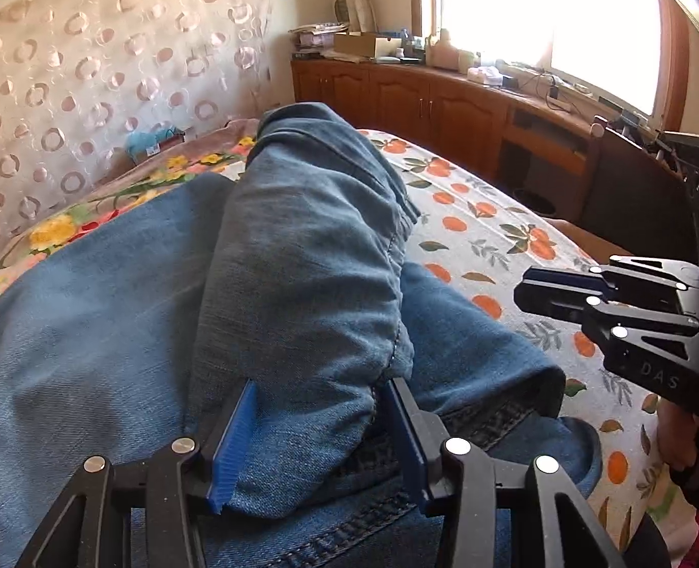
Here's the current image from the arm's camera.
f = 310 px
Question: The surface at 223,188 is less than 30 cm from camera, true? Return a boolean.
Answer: True

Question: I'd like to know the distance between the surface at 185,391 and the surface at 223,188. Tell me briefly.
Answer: Around 14.8 cm, point to point.

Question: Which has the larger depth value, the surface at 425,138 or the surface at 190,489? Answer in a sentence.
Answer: The surface at 425,138 is the farther one.

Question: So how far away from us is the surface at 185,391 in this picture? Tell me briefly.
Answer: 10.6 cm, roughly.

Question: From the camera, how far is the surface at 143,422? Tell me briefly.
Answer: About 9.1 cm from the camera.

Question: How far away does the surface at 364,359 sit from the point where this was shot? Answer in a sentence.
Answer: I'd estimate 10.6 cm.

